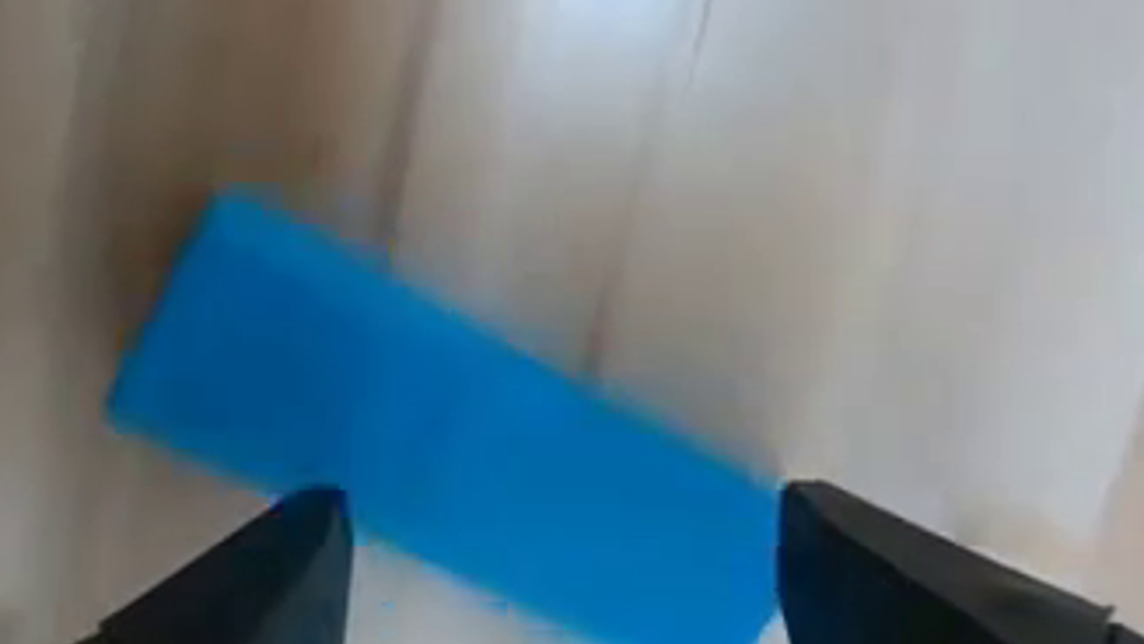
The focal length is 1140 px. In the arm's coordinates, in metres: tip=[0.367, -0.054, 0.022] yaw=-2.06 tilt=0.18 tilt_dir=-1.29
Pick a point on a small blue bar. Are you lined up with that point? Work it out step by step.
Small blue bar: pixel (449, 439)
Where the gripper would land: (542, 476)
Gap right in the picture: about -0.010 m
Gap up in the picture: about 0.005 m
Picture right, in the arm's axes = (cos(yaw), sin(yaw)) = (cos(-2.06), sin(-2.06)) = (-0.470, -0.883)
Picture up, in the arm's axes = (-sin(yaw), cos(yaw)) = (0.883, -0.470)
Move = gap right * picture right + gap up * picture up = -0.010 * (-0.470, -0.883) + 0.005 * (0.883, -0.470) = (0.009, 0.006) m
Goal = tip + move = (0.367, -0.054) + (0.009, 0.006) = (0.376, -0.048) m
Length of the move = sqrt(0.009^2 + 0.006^2) = 0.011 m
Lined up (within 0.02 m)? 0.011 < 0.02, so yes
